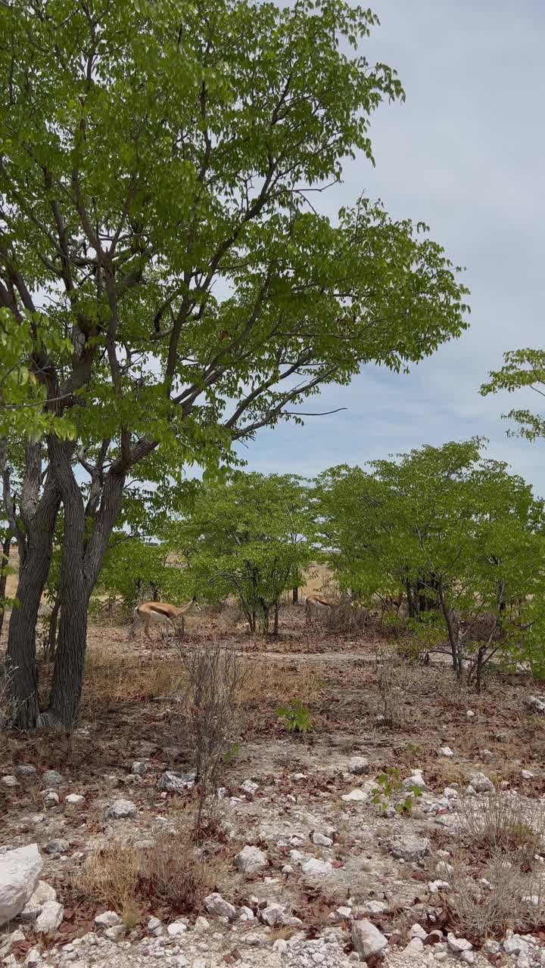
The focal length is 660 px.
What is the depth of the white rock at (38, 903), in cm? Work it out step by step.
Edges: (50, 885), (29, 922)
True size: about 30.7 cm
Apparent size = sqrt((50 - 29)^2 + (922 - 885)^2) = 43 px
Distance = focal length * true size / apparent size = 660 * 30.7 / 43 = 471.2 cm
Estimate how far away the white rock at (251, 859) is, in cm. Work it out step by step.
Edges: (235, 860), (268, 860)
True size: about 27.2 cm
Apparent size = 268 - 235 = 33 px
Distance = focal length * true size / apparent size = 660 * 27.2 / 33 = 544.0 cm
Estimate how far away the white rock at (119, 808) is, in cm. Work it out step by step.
Edges: (106, 811), (136, 810)
True size: about 29.7 cm
Apparent size = sqrt((136 - 106)^2 + (811 - 810)^2) = 30 px
Distance = focal length * true size / apparent size = 660 * 29.7 / 30 = 653.4 cm
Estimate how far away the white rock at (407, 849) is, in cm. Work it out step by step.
Edges: (389, 848), (429, 848)
True size: about 34.8 cm
Apparent size = 429 - 389 = 40 px
Distance = focal length * true size / apparent size = 660 * 34.8 / 40 = 574.2 cm
